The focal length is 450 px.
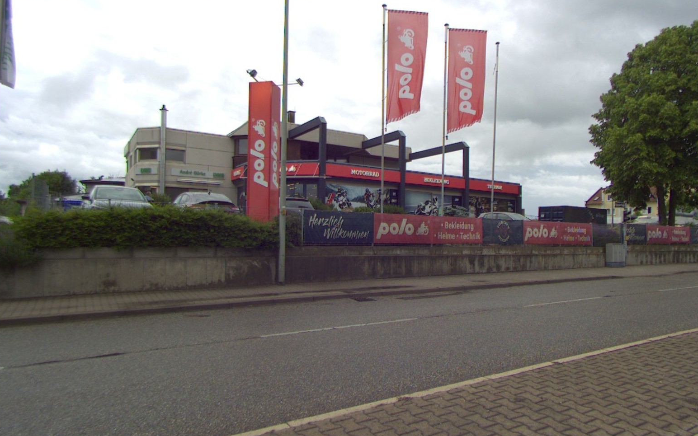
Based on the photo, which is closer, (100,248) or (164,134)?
(100,248)

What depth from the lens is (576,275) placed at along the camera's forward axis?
1627 cm

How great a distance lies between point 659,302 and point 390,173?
26354 millimetres

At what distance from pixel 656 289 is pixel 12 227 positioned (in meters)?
15.4

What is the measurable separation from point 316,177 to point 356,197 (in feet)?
12.3

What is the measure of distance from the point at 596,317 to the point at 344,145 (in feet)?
111

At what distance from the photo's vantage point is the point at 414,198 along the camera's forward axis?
121 feet

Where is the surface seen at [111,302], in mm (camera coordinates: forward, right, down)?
(8932, -4763, 1620)

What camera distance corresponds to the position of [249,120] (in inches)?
527

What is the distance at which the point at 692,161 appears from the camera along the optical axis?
1317 inches

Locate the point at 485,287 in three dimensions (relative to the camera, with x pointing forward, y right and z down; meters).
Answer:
(12.82, 3.93, 1.93)

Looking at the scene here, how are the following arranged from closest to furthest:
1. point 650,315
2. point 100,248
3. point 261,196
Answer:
1. point 650,315
2. point 100,248
3. point 261,196

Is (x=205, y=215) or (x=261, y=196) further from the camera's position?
(x=261, y=196)

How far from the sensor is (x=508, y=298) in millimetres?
10228

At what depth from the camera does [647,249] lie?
2351 centimetres

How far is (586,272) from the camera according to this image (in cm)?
1684

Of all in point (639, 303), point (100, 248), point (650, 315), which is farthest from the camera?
point (100, 248)

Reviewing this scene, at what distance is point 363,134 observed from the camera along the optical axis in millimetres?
40913

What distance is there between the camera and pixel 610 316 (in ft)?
25.7

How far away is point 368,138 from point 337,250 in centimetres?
2640

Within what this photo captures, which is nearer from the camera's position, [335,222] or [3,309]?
[3,309]

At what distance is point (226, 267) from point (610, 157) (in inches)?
1415

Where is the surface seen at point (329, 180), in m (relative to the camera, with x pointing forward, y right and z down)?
(32.64, -1.41, -2.62)
